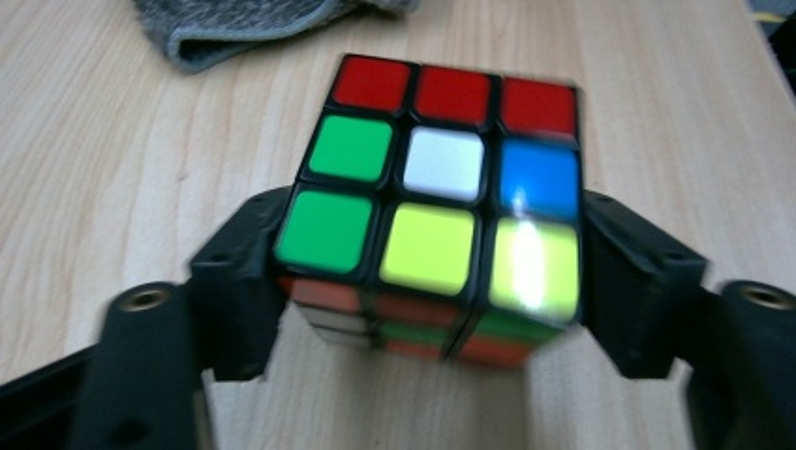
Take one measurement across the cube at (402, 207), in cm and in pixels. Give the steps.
Physical size ~ 5.5 cm
Edge pixels: (294, 193), (579, 232)
Size in the image = sqrt((579 - 294)**2 + (232 - 193)**2) = 288 px
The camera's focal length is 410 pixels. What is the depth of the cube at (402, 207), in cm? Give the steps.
Depth = focal length * physical size / size in the image = 410 * 5.5 / 288 = 7.8 cm
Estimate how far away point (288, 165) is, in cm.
15.0
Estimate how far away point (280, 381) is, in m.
0.115
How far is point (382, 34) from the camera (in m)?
0.183
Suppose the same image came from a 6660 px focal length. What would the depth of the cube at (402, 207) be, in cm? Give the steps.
Depth = focal length * physical size / size in the image = 6660 * 5.5 / 288 = 127.2 cm
